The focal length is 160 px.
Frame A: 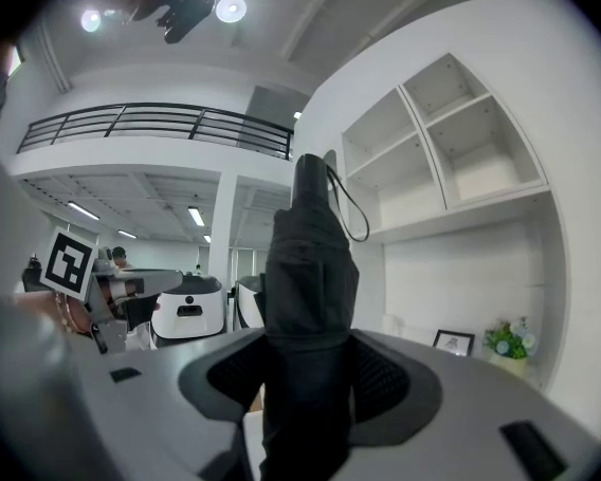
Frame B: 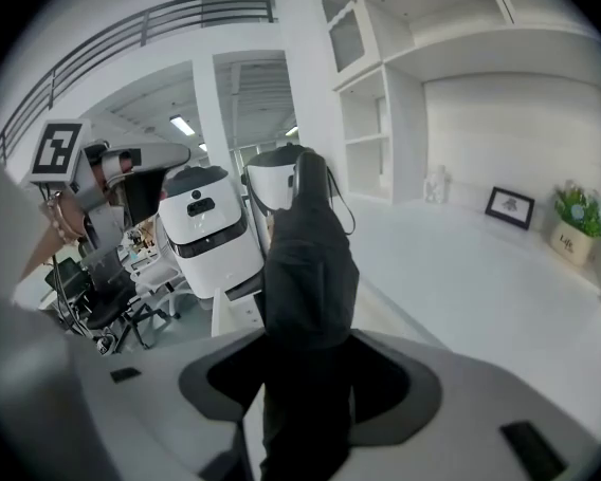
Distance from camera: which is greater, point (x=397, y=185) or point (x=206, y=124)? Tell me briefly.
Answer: That would be point (x=206, y=124).
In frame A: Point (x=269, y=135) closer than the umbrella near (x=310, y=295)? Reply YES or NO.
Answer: NO.
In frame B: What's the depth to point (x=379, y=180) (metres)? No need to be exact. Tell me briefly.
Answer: I'd say 0.8 metres.
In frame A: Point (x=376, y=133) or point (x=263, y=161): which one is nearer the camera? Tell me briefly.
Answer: It's point (x=376, y=133).
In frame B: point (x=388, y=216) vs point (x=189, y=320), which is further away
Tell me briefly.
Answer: Point (x=189, y=320), it's more distant.
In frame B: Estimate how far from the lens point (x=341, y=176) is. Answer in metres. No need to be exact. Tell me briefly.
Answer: I'd say 1.2 metres.
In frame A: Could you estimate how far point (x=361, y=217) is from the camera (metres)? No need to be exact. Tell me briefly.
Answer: 0.7 metres, roughly.
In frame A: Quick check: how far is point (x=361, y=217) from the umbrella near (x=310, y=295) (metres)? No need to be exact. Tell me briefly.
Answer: Just about 0.7 metres.
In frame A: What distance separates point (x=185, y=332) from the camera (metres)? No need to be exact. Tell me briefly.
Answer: It's roughly 0.8 metres from the lens.
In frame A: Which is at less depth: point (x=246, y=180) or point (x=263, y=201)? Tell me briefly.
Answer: Point (x=246, y=180), it seems.
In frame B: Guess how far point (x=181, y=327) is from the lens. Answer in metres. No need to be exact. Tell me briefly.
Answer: Its depth is about 1.2 metres.
